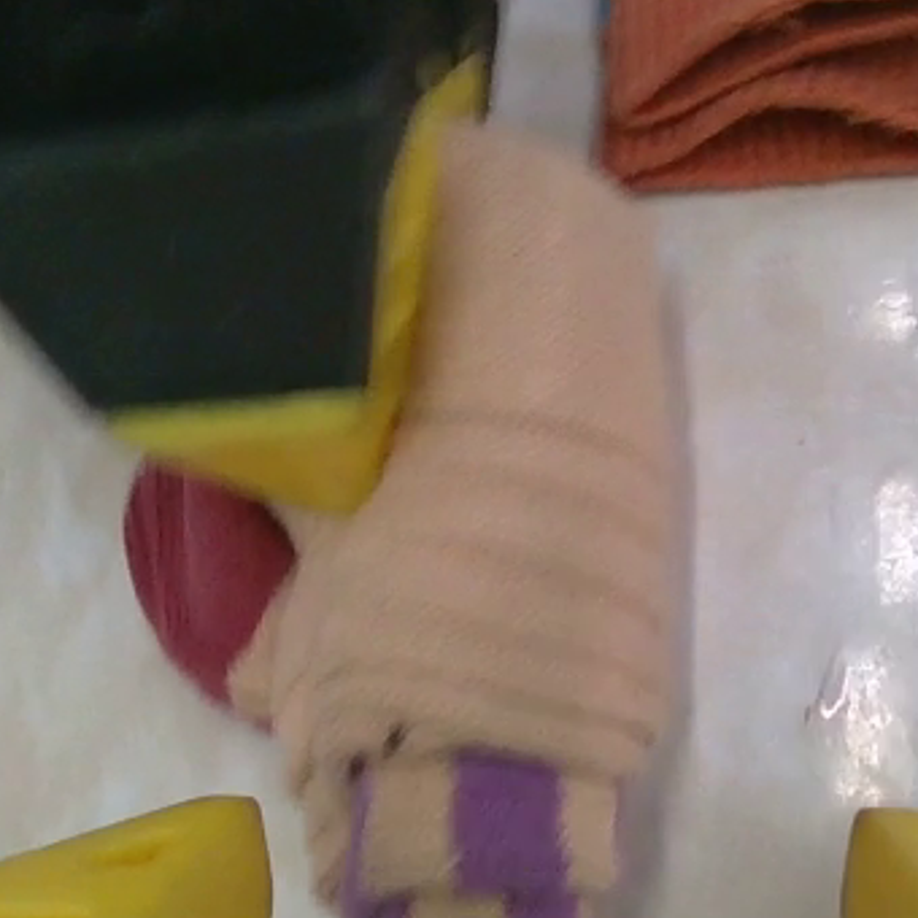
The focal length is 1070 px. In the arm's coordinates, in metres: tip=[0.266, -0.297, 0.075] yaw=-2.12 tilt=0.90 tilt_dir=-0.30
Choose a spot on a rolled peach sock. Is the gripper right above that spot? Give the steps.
Rolled peach sock: at (514, 517)
Where the gripper would land: (636, 874)
Offset right in the picture ≈ -0.011 m
Offset up in the picture ≈ 0.039 m
Picture right, in the arm's axes = (cos(yaw), sin(yaw)) = (cos(-2.12), sin(-2.12)) = (-0.522, -0.853)
Picture up, in the arm's axes = (-sin(yaw), cos(yaw)) = (0.853, -0.522)
Move = offset right × picture right + offset up × picture up = -0.011 × (-0.522, -0.853) + 0.039 × (0.853, -0.522) = (0.039, -0.011) m
Goal = tip + move = (0.266, -0.297) + (0.039, -0.011) = (0.305, -0.308) m
Length of the move = √(0.039² + (-0.011)²) = 0.041 m
Lined up (within 0.02 m)? 0.041 ≥ 0.02, so no
